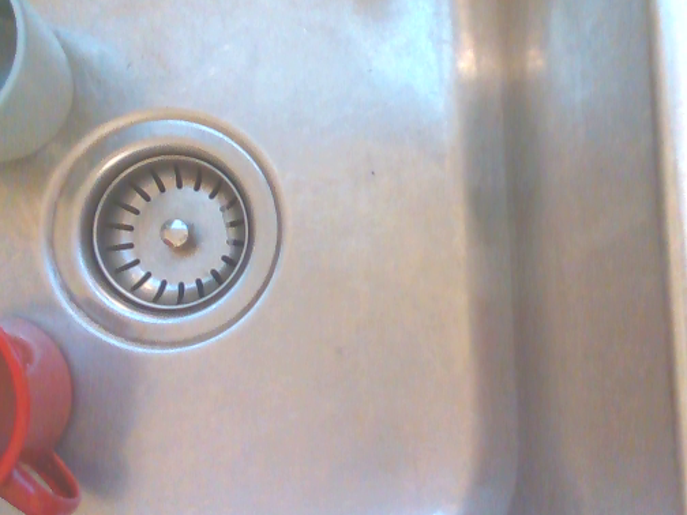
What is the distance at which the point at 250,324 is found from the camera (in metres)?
0.373

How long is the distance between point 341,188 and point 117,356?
125 mm

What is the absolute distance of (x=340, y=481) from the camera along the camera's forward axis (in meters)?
0.371

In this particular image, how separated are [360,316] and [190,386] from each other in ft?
0.269

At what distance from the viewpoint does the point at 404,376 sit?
372mm

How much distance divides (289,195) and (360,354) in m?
0.079

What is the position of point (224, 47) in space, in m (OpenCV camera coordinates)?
(-0.055, -0.097, 0.377)

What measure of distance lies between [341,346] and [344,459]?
0.162 ft

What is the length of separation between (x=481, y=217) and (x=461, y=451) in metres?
0.105

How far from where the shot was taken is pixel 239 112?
1.235 feet

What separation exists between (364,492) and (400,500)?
1.6 cm

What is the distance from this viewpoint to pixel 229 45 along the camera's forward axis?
377 mm

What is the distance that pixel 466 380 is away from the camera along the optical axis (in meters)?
0.372

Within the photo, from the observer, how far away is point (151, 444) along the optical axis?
0.373 metres

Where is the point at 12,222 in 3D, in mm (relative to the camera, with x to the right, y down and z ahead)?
(-149, -16, 377)

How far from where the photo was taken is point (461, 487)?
0.370 meters

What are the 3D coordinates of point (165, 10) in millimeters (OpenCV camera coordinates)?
(-81, -113, 377)

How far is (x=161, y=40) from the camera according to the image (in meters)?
0.377
